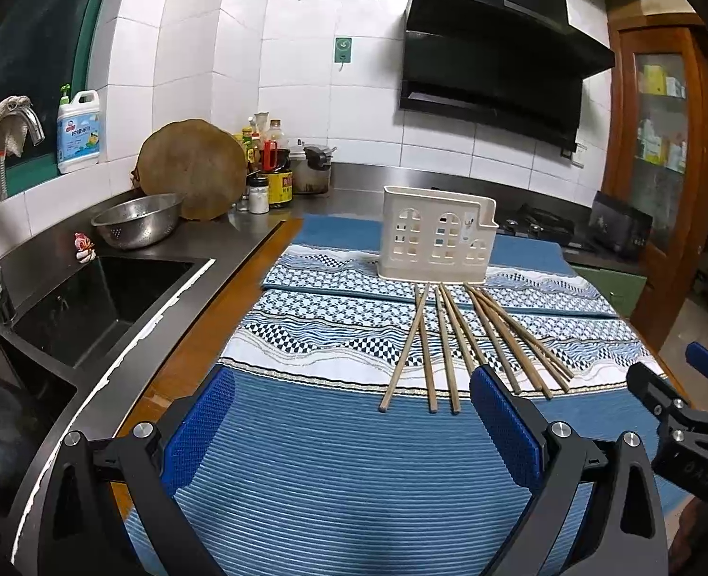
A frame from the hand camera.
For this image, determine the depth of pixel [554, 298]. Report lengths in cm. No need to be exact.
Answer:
45 cm.
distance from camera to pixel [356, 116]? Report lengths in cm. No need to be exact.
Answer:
111 cm.
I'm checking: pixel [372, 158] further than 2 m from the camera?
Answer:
No.
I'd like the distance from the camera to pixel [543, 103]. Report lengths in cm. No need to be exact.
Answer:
92 cm.
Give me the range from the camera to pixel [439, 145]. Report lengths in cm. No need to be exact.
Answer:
115 cm.
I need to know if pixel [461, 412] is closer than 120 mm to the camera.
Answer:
No.
